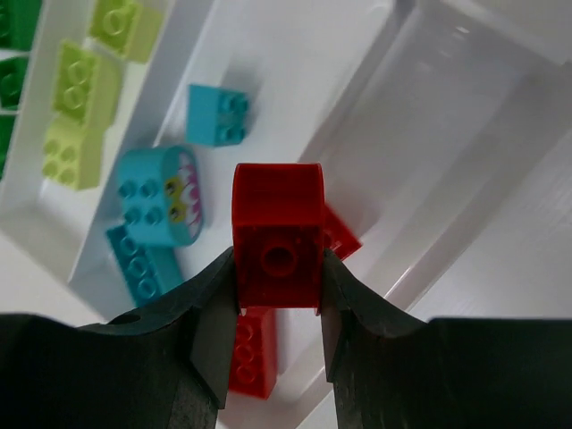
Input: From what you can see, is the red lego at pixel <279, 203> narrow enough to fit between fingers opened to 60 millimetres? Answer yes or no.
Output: yes
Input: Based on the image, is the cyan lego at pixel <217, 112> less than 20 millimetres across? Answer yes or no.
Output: no
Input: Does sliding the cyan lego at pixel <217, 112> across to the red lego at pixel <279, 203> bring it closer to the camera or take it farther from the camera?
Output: closer
